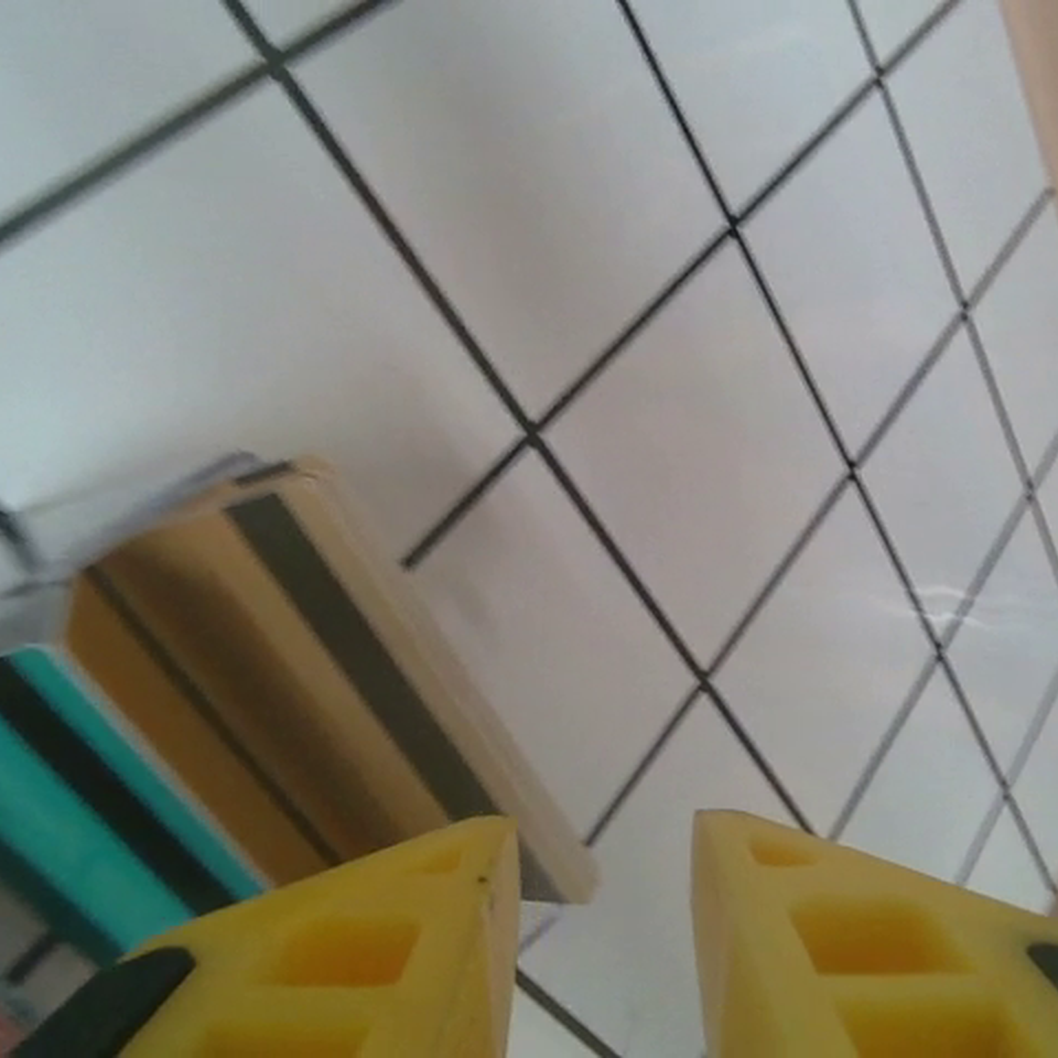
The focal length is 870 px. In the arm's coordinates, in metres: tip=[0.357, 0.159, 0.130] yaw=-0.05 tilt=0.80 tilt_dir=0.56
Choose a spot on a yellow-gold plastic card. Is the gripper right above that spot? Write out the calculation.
Yellow-gold plastic card: pixel (303, 662)
Going straight down, the gripper lands at: (384, 755)
Gap right in the image ≈ -0.011 m
Gap up in the image ≈ 0.015 m
Image right, in the arm's axes = (cos(yaw), sin(yaw)) = (cos(-0.05), sin(-0.05)) = (0.999, -0.050)
Image up, in the arm's axes = (-sin(yaw), cos(yaw)) = (0.050, 0.999)
Move = gap right · image right + gap up · image up = -0.011 · (0.999, -0.050) + 0.015 · (0.050, 0.999) = (-0.010, 0.016) m
Goal = tip + move = (0.357, 0.159) + (-0.010, 0.016) = (0.347, 0.175) m
Length of the move = √((-0.010)² + 0.016²) = 0.019 m
Lined up (within 0.02 m)? 0.019 < 0.02, so yes
